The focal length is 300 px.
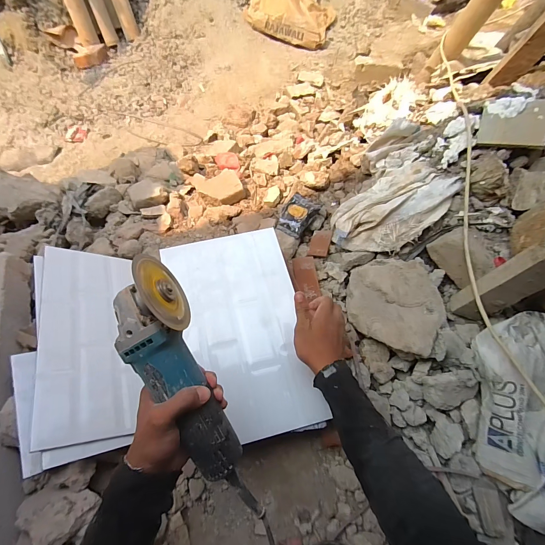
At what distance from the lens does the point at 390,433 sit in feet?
1.311

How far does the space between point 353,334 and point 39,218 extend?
0.895 m

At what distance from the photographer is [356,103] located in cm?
108.8

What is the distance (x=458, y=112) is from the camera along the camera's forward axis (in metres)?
0.731

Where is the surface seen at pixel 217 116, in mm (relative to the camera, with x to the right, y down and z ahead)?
(-213, -592, 1178)

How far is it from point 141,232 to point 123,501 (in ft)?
2.231

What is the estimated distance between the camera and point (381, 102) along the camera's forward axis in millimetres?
941

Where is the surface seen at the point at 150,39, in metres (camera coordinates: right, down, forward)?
(-0.551, -1.044, 1.385)

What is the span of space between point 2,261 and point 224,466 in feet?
2.086

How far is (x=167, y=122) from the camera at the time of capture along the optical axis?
117.1 cm

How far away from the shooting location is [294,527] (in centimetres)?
52.4

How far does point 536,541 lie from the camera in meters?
0.506

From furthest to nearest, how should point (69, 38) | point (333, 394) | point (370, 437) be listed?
point (69, 38)
point (333, 394)
point (370, 437)

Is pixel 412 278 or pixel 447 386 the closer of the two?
pixel 447 386

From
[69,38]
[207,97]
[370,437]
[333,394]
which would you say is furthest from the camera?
[69,38]

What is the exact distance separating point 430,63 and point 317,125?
0.408 meters

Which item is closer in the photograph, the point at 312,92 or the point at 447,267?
the point at 447,267

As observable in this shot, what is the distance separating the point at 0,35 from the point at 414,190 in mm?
1855

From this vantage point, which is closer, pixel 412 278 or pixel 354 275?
pixel 412 278

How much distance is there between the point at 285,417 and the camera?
1.671 ft

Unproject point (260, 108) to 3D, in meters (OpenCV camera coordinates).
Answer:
(-0.050, -0.636, 1.213)

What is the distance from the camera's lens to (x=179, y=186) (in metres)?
0.996

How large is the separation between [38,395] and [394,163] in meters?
0.822
